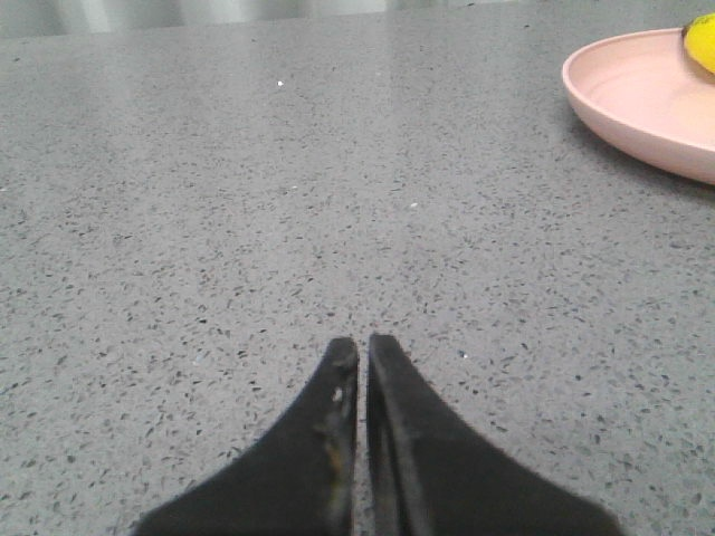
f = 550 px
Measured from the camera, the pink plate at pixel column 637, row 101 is 13.0 inches away.
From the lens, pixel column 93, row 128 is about 14.3 inches away.
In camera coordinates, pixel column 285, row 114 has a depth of 14.4 inches.
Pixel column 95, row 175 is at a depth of 12.0 inches.
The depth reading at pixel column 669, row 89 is 13.3 inches.
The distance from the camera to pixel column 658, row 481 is 5.5 inches.
